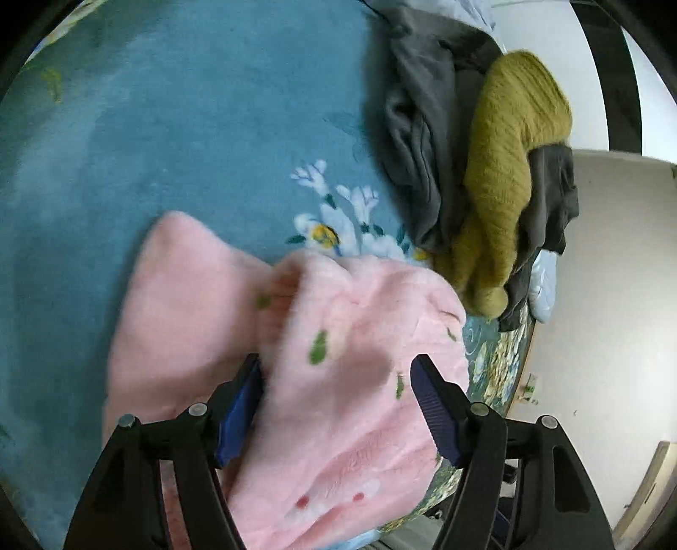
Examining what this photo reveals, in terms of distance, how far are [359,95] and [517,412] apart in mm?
2320

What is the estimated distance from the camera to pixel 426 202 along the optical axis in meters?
0.227

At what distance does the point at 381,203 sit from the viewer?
22.7 cm

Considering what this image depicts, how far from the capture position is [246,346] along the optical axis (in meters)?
0.130

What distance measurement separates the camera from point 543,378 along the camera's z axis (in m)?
1.466

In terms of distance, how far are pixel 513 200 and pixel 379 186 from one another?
0.447 ft

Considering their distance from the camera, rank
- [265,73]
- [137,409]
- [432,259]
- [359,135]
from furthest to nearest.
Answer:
[432,259], [359,135], [265,73], [137,409]

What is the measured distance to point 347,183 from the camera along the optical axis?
0.653ft

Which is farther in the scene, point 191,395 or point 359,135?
point 359,135

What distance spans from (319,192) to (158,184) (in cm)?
11.4

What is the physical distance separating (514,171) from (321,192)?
0.188 m

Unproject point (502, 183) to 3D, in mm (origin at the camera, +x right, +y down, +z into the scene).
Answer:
(158, -96, 197)

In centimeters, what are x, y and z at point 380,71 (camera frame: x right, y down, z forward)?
(4.6, -22.4, 20.3)

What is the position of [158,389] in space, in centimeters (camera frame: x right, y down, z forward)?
(-9.1, 5.4, 10.2)

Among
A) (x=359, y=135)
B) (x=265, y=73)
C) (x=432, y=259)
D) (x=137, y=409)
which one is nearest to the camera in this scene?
(x=137, y=409)

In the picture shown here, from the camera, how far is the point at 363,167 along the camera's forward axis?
206 mm

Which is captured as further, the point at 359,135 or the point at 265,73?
the point at 359,135

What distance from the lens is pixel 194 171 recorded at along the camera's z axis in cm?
13.0

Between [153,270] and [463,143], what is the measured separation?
0.972ft

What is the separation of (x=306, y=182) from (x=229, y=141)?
0.208 feet

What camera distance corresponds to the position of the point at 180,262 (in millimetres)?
112

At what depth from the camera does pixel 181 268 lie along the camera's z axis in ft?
0.368

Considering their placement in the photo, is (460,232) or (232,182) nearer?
(232,182)
